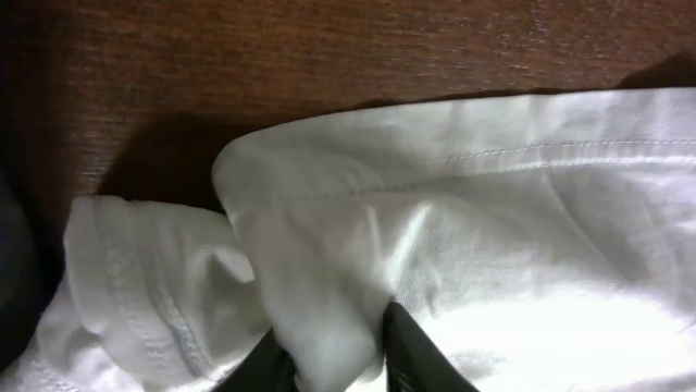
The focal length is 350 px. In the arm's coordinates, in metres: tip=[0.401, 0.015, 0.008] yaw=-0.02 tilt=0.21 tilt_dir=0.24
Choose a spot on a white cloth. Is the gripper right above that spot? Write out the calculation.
White cloth: pixel (491, 196)
Where the gripper would land: (346, 322)
Gap right in the image: about 0.045 m
Gap up in the image: about 0.028 m
Image right, in the arm's axes = (cos(yaw), sin(yaw)) = (cos(-0.02), sin(-0.02)) = (1.000, -0.020)
Image up, in the arm's axes = (-sin(yaw), cos(yaw)) = (0.020, 1.000)
Move = gap right * image right + gap up * image up = 0.045 * (1.000, -0.020) + 0.028 * (0.020, 1.000) = (0.046, 0.027) m
Target = tip + move = (0.401, 0.015) + (0.046, 0.027) = (0.447, 0.042) m
Length of the move = sqrt(0.046^2 + 0.027^2) = 0.053 m
Lined up (within 0.02 m)? 0.053 >= 0.02, so no
